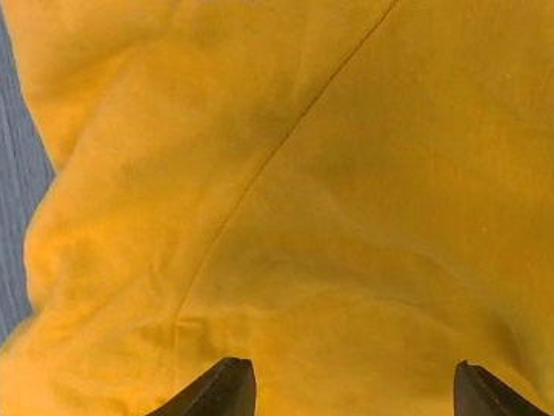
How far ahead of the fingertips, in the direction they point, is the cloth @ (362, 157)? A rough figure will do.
2 centimetres
